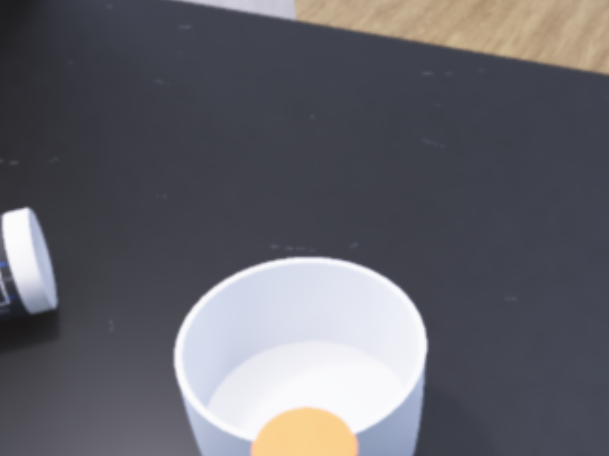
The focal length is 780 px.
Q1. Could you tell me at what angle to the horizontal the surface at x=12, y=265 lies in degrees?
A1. 52

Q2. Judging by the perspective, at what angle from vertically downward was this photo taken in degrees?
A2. 51

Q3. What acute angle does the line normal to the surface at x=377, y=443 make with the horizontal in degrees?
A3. 1

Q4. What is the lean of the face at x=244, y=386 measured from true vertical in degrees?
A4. 90

